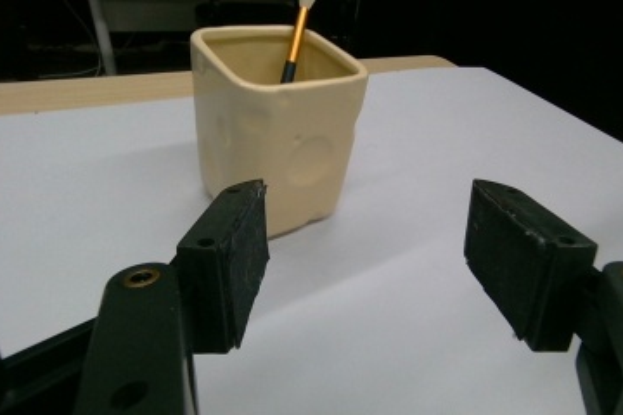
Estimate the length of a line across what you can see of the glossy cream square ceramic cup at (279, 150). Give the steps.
Physical size ≈ 13.1 cm
Edge pixels: (279, 26), (279, 232)
Apparent size = 232 - 26 = 206 px
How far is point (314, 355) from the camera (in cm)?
19.4
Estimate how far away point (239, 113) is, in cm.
18.0
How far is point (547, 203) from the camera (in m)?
0.346
